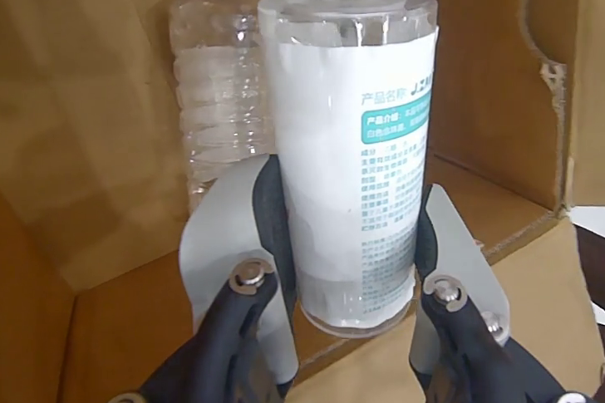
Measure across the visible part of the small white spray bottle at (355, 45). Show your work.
Real size ≈ 3.6 cm
Endpoints: (263, 45), (434, 45)
Size in pixels = 434 - 263 = 171 px
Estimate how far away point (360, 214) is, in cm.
9.6
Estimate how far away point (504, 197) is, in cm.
25.9
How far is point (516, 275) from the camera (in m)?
0.224
